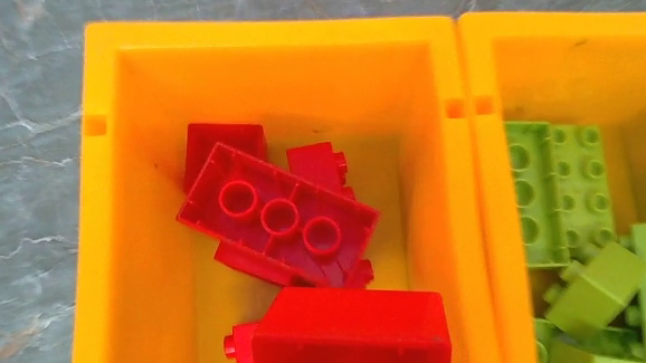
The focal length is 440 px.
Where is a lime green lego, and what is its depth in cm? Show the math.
Pixel: (601, 287)
Edges: (562, 330), (625, 248)
Size in pixels = √((625 - 562)² + (330 - 248)²) = 103 px
True size ≈ 4.3 cm
Distance from the camera = focal length × true size / size in pixels = 440 × 4.3 / 103 = 18.4 cm
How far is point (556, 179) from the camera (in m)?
0.188
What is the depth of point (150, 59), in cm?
13.8
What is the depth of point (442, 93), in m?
0.141
